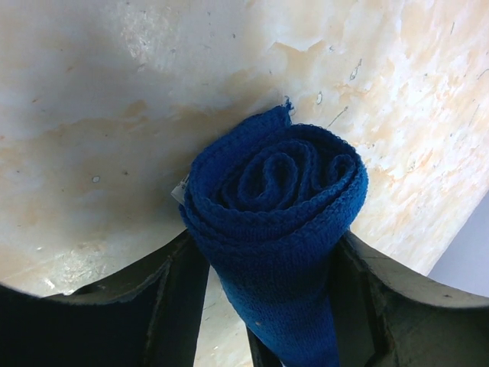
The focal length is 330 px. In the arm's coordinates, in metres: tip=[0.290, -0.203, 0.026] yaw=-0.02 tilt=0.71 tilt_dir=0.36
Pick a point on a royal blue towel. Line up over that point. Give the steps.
Royal blue towel: at (276, 189)
Going straight down, the gripper lands at: (241, 205)
Offset right in the picture ≈ -0.004 m
Offset up in the picture ≈ 0.029 m
Picture right, in the arm's axes = (cos(yaw), sin(yaw)) = (cos(-0.02), sin(-0.02)) = (1.000, -0.020)
Picture up, in the arm's axes = (-sin(yaw), cos(yaw)) = (0.020, 1.000)
Move = offset right × picture right + offset up × picture up = -0.004 × (1.000, -0.020) + 0.029 × (0.020, 1.000) = (-0.003, 0.029) m
Goal = tip + move = (0.290, -0.203) + (-0.003, 0.029) = (0.287, -0.174) m
Distance to move = √((-0.003)² + 0.029²) = 0.029 m
Lined up already (within 0.02 m)? 0.029 ≥ 0.02, so no
